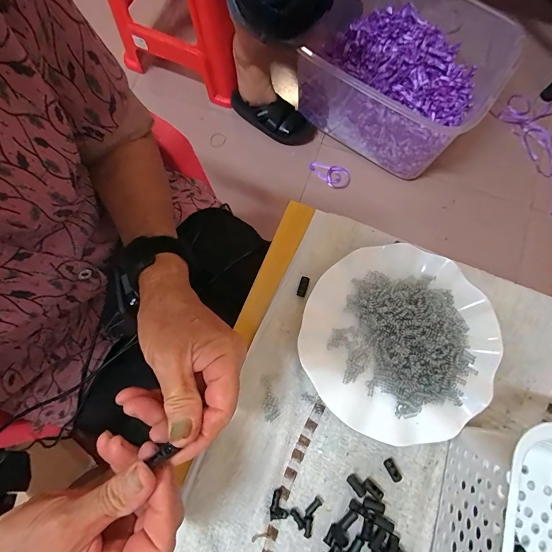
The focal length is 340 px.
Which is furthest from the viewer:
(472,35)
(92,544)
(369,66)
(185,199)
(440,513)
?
(472,35)

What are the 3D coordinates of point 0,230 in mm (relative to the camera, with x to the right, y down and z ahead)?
(-220, -36, 270)

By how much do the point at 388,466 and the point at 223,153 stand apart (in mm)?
889

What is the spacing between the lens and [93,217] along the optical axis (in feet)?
1.123

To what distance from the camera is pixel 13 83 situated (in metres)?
0.220

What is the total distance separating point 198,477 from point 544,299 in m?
0.394

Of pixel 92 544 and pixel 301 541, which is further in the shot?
pixel 301 541

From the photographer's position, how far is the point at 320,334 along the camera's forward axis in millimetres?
333

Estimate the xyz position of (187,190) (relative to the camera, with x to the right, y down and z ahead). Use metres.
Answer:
(-0.118, -0.114, 0.453)

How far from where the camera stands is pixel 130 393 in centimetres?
24.1

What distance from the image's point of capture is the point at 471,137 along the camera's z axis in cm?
91.6

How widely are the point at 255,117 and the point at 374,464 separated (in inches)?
35.01

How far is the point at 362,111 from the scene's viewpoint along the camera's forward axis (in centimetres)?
84.1

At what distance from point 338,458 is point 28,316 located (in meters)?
0.303

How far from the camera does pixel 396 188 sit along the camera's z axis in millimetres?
924

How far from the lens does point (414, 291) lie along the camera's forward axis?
34.6 cm

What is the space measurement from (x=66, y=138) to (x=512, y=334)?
0.451 metres

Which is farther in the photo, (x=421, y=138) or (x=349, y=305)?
(x=421, y=138)

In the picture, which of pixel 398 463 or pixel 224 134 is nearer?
pixel 398 463

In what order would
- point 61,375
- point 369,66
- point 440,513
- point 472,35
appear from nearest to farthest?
point 440,513 → point 61,375 → point 369,66 → point 472,35

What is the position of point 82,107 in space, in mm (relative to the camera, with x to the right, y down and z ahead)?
(-163, -142, 285)

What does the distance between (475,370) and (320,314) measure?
155 mm

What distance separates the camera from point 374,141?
0.860m
